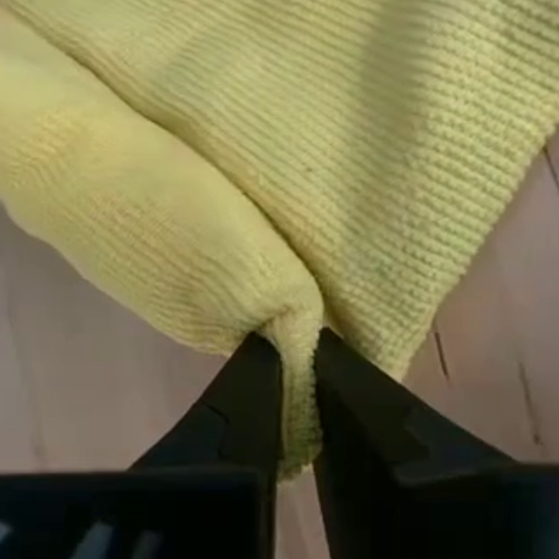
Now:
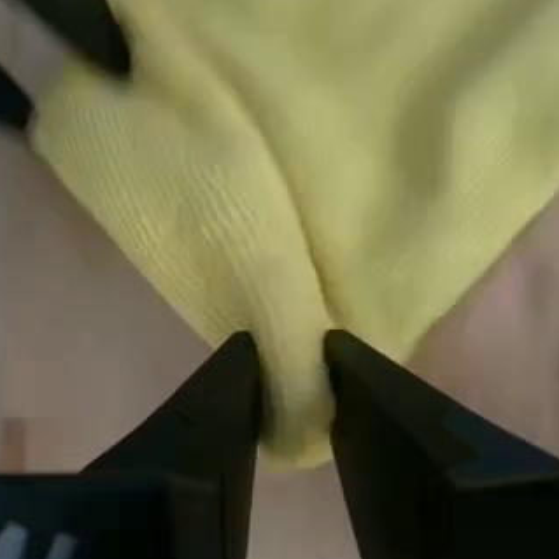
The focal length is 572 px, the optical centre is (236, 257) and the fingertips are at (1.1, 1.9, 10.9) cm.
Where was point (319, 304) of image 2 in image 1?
[315, 296]
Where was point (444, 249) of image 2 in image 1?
[443, 203]
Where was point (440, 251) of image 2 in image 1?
[439, 206]
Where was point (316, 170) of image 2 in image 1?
[271, 151]
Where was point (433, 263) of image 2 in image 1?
[433, 223]
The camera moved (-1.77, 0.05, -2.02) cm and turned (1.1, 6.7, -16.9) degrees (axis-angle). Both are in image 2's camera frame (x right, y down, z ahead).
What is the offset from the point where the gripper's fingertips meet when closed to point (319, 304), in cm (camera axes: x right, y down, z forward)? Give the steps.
In image 1: (315, 296)
Lens distortion: small
Without the rotation = (315, 296) rotated by (-1.1, -6.7, 16.9) degrees = (232, 318)
Parallax in x = 232 − 319 = -87 px
Pixels from centre = 232 − 236 = -4 px
Depth = (focal length × move right − pixels from centre × move ahead) / parallax = (572 × (-1.77) − (-4) × (-2.02)) / (-87) = (-1012.44 − 8.08) / (-87) = -1020.52 / (-87) = 11.7 cm
Right of the camera = (x − centre x) × depth / focal length = (319 − 236) × 11.7 / 572 = 1.7 cm
Down from the camera = (y − centre y) × depth / focal length = (304 − 257) × 11.7 / 572 = 1.0 cm
From the fingertips = (right, down, depth) − fingertips = (1.7, 1.0, 11.7) − (1.1, 1.9, 10.9) = (0.6, -0.9, 0.8) cm
Would the fingertips close on that exact spot? maybe
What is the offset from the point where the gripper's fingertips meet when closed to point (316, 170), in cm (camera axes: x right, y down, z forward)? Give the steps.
In image 1: (271, 151)
Lens distortion: small
Without the rotation = (271, 151) rotated by (-1.1, -6.7, 16.9) degrees = (233, 167)
Parallax in x = 233 − 316 = -83 px
Pixels from centre = 233 − 236 = -3 px
Depth = (focal length × move right − pixels from centre × move ahead) / parallax = (572 × (-1.77) − (-3) × (-2.02)) / (-83) = (-1012.44 − 6.06) / (-83) = -1018.5 / (-83) = 12.3 cm
Right of the camera = (x − centre x) × depth / focal length = (316 − 236) × 12.3 / 572 = 1.7 cm
Down from the camera = (y − centre y) × depth / focal length = (170 − 257) × 12.3 / 572 = -1.9 cm
From the fingertips = (right, down, depth) − fingertips = (1.7, -1.9, 12.3) − (1.1, 1.9, 10.9) = (0.6, -3.8, 1.4) cm
Would the fingertips close on that exact spot? no
